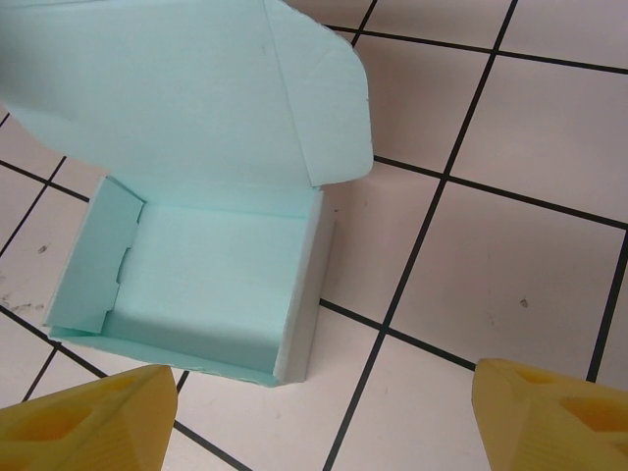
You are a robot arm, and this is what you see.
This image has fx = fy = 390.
Right now, the paper box @ (221, 108) is 4.7 inches from the gripper tips.
